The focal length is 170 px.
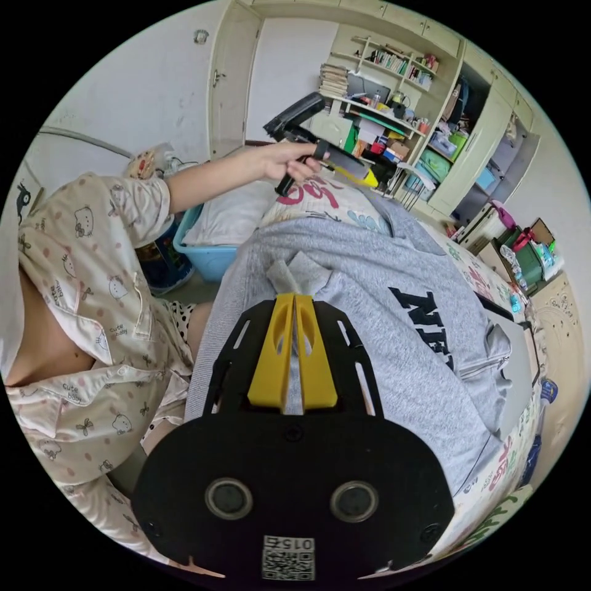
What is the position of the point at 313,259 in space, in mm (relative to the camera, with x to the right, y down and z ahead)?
(38, -79, 345)

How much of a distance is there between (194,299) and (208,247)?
0.392 metres

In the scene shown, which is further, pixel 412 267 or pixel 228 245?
pixel 228 245

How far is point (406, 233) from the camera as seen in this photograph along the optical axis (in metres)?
0.533

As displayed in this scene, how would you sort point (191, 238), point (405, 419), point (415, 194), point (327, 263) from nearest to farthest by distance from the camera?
point (405, 419), point (327, 263), point (191, 238), point (415, 194)

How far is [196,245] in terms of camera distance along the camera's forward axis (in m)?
0.678

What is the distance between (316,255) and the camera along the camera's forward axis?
1.148 feet

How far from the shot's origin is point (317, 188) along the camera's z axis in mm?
533

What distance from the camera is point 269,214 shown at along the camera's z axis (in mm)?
483

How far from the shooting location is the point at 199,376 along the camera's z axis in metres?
0.219

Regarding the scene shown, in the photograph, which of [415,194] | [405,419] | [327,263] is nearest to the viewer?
[405,419]

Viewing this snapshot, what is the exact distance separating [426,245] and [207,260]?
3.098ft

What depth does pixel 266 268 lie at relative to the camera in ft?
1.046

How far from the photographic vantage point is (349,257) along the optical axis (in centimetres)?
36.7

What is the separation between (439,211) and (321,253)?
3149 millimetres

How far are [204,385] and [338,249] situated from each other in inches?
14.75

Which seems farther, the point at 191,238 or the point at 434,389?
the point at 191,238

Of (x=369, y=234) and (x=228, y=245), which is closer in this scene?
(x=369, y=234)

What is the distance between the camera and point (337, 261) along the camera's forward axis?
35.0 centimetres

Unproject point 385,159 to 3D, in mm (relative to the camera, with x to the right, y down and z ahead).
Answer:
(1280, -1966, 1772)

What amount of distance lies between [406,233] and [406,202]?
2.367 m

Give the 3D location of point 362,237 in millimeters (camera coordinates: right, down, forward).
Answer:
(186, -168, 437)

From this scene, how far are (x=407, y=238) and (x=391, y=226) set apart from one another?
7.1 cm
